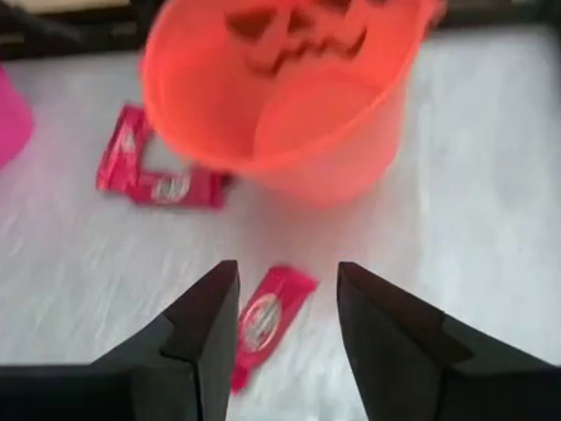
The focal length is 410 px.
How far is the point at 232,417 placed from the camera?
0.252 m

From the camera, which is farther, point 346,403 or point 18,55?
point 18,55

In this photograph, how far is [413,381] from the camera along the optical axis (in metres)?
0.068

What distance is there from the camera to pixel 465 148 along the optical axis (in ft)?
1.079

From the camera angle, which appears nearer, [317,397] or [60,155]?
[317,397]

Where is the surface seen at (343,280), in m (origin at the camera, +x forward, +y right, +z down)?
(0.100, 0.015, 0.017)

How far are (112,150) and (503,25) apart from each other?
14.30 inches

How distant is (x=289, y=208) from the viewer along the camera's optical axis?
1.061ft

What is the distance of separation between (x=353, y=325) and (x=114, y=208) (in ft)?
0.996

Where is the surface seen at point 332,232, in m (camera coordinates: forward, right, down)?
(0.308, 0.037, 0.016)

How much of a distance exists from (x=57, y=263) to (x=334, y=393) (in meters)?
0.240

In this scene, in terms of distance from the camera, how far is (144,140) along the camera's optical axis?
0.364 meters

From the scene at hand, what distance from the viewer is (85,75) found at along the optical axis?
0.449 m

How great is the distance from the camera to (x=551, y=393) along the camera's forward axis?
4.3cm

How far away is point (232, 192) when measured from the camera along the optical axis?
33.8 centimetres

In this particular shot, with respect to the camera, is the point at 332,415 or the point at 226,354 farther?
the point at 332,415

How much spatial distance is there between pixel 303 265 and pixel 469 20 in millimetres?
271

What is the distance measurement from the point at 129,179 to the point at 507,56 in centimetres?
34.4

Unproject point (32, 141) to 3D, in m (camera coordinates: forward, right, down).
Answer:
(0.406, -0.260, -0.072)

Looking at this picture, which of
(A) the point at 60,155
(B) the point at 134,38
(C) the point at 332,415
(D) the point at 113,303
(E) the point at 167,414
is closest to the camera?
(E) the point at 167,414

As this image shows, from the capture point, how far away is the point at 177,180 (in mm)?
328

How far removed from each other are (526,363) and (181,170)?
32.2 centimetres

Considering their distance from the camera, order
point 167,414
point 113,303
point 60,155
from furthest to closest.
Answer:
point 60,155 > point 113,303 > point 167,414
